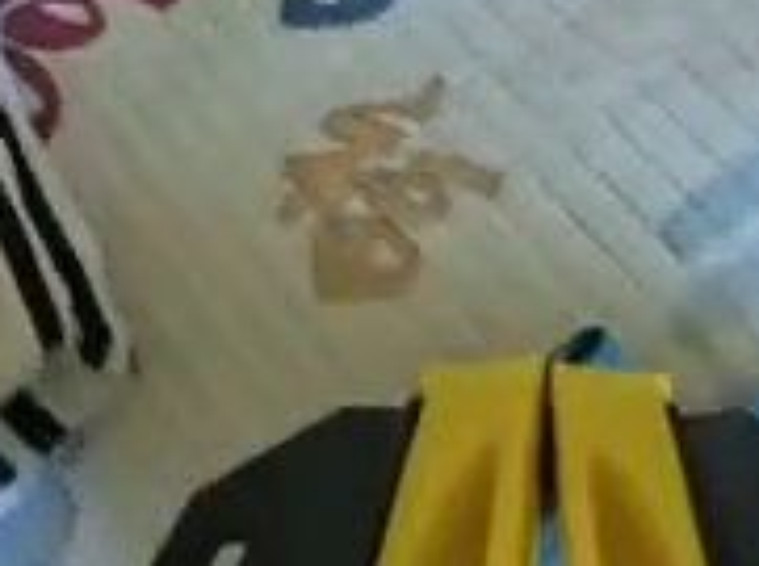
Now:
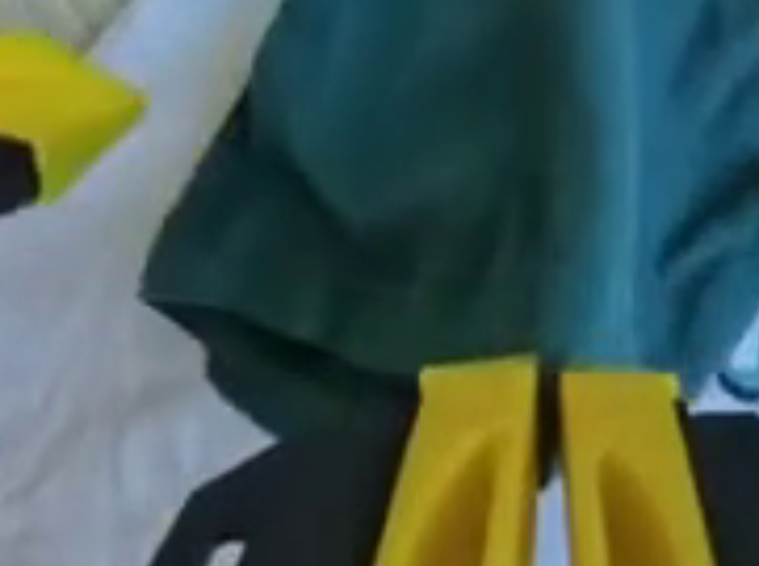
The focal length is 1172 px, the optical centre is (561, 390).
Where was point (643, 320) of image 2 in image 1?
out of view
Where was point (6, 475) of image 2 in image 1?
out of view
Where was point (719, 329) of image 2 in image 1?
out of view
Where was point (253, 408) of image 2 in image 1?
out of view
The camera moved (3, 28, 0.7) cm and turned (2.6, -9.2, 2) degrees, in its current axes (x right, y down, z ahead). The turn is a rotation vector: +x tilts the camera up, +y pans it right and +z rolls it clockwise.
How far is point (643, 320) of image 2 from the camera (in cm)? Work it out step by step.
Match in image 1: out of view, so can't triangulate
Depth ~ 24.7 cm
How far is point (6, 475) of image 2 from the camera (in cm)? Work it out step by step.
Match in image 1: out of view, so can't triangulate
Depth ~ 30.7 cm
